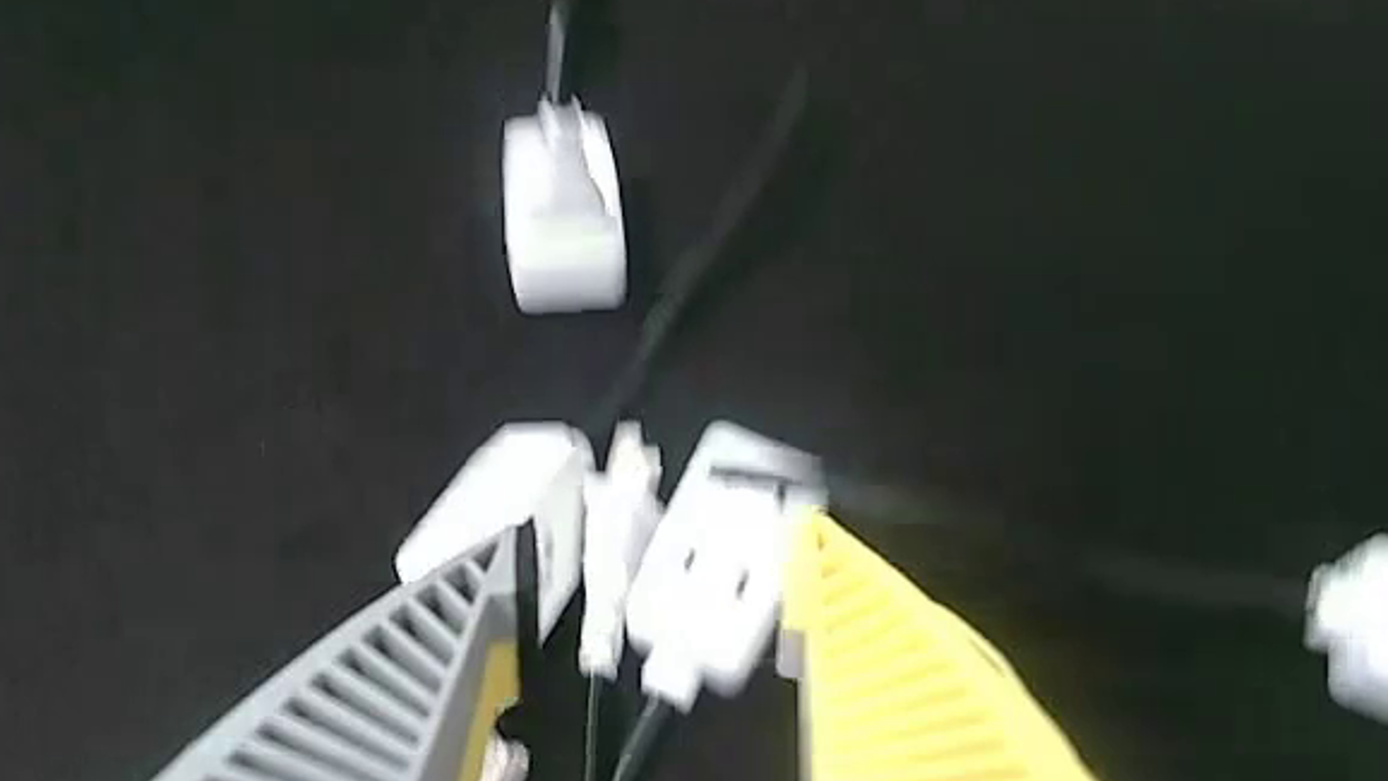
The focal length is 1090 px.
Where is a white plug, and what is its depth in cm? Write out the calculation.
Location: (623, 496)
Edges: (615, 676), (626, 424)
Size in pixels = sqrt((626 - 615)**2 + (676 - 424)**2) = 252 px
True size ~ 5.6 cm
Depth = focal length * true size / size in pixels = 1090 * 5.6 / 252 = 24.2 cm
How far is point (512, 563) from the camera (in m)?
0.119
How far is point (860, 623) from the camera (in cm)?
11.0
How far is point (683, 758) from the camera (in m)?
0.218
